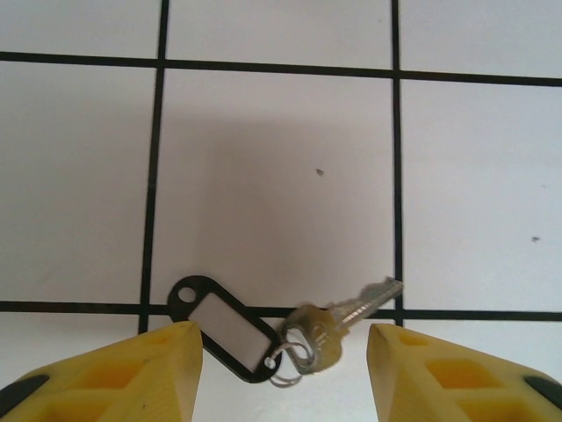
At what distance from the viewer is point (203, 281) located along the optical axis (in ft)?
0.435

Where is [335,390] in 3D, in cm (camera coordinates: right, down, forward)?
(2.2, 6.8, 13.3)

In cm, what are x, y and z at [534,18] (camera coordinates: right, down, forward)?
(11.4, -8.6, 15.3)

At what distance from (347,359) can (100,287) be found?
0.327 feet

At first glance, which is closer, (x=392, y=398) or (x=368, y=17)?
(x=392, y=398)

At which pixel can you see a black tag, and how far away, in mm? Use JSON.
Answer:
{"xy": [226, 327], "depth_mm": 132}

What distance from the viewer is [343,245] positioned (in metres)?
0.139

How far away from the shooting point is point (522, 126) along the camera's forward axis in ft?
0.485

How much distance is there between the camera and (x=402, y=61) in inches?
5.86

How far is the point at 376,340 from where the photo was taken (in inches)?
3.45

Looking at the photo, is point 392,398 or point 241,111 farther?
point 241,111

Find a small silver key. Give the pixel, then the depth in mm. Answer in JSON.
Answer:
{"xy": [351, 315], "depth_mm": 136}

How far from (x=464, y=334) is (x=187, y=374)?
111mm

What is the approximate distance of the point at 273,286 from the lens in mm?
136

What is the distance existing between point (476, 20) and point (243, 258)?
0.145m

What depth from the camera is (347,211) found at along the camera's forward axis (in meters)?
0.141

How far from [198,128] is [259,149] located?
26 mm

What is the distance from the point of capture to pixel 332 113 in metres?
0.145
